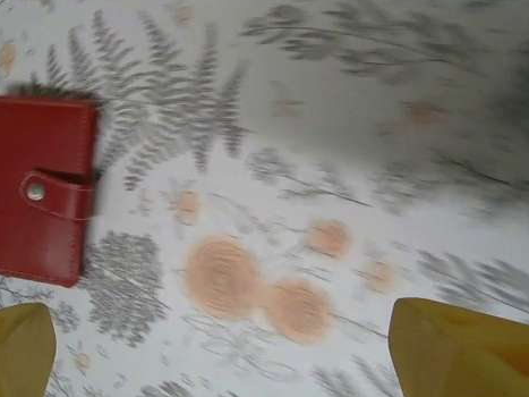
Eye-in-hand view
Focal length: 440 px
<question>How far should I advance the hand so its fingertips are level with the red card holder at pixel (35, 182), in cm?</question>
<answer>14.8 cm</answer>
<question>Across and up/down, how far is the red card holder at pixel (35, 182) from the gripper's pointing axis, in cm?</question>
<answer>left by 10.1 cm, down by 4.7 cm</answer>
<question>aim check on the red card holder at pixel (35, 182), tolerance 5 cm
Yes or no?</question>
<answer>no</answer>
